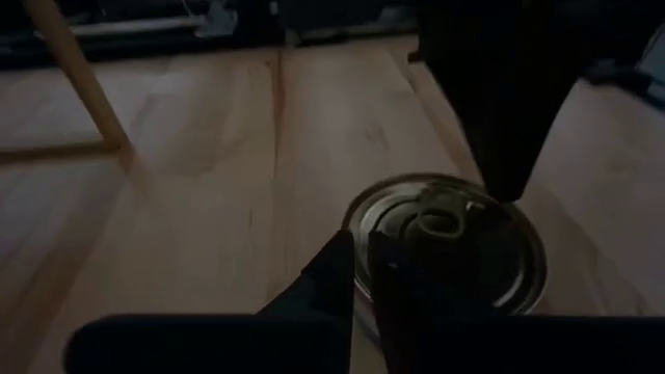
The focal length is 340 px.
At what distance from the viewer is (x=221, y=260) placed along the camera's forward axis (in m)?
0.193

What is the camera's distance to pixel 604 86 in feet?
1.088

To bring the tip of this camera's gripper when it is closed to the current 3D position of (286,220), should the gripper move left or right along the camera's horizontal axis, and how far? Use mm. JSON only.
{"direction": "left", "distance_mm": 41}

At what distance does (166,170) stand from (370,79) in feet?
0.741

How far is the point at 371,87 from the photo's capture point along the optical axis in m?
0.351

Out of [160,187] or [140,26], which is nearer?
[160,187]

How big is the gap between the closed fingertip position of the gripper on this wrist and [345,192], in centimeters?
12.3

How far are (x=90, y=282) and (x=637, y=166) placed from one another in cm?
36.3

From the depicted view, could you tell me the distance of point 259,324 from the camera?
3.5cm

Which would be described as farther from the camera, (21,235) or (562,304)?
(21,235)

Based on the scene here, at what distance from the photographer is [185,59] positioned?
435mm

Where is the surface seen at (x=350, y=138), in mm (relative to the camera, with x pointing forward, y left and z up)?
(281, -13, 43)

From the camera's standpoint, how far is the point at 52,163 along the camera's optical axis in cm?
27.4

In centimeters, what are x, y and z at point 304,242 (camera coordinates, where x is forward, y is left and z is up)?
(20.0, 1.8, -3.1)

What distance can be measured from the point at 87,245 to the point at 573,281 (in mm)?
278

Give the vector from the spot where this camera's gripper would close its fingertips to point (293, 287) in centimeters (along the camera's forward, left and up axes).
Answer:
(-4.2, 1.8, 0.0)

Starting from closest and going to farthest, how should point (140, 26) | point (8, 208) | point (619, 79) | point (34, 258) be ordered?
point (34, 258), point (8, 208), point (619, 79), point (140, 26)

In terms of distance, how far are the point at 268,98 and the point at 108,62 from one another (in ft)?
0.858

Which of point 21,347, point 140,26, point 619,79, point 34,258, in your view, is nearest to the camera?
point 21,347

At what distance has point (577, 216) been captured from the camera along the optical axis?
0.674 feet

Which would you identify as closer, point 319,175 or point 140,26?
point 319,175

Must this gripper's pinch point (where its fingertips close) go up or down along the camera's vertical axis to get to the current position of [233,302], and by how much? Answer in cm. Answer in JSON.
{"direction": "down", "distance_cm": 3.9}

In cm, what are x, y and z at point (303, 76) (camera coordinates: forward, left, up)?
(38.1, 3.5, 12.9)

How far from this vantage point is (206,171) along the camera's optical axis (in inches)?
10.10

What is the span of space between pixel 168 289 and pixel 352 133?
180 millimetres

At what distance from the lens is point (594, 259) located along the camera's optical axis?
0.182 metres

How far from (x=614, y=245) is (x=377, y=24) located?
1.313 ft
